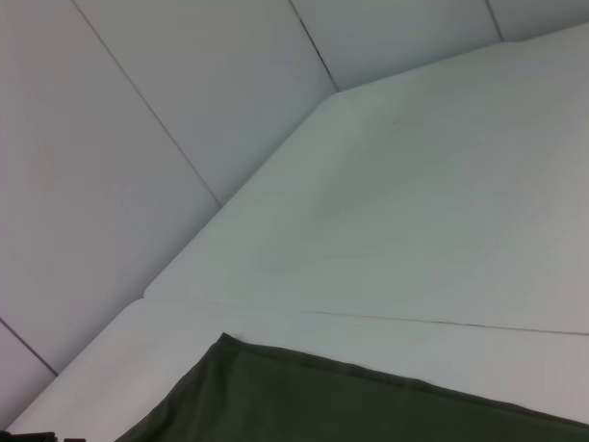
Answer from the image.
the spot at (541, 215) z-depth (inches) = 21.4
the spot at (170, 415) z-depth (inches) = 23.4
the spot at (560, 438) z-depth (inches) = 13.9
the spot at (158, 399) z-depth (inches) = 25.5
the spot at (189, 430) z-depth (inches) = 22.0
